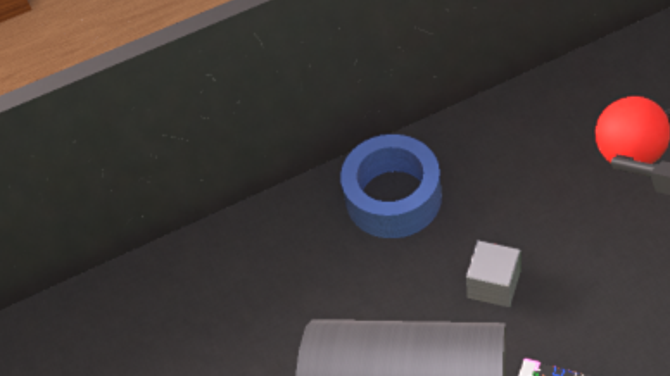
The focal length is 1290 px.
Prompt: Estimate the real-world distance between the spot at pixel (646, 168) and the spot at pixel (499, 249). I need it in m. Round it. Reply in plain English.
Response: I get 0.2 m.

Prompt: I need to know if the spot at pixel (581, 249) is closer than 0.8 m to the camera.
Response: nope

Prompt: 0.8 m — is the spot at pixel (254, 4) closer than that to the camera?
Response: nope

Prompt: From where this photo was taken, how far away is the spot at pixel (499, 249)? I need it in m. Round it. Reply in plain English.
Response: I'd say 1.4 m.

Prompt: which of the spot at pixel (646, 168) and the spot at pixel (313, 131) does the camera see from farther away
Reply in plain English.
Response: The spot at pixel (313, 131) is the farther one.

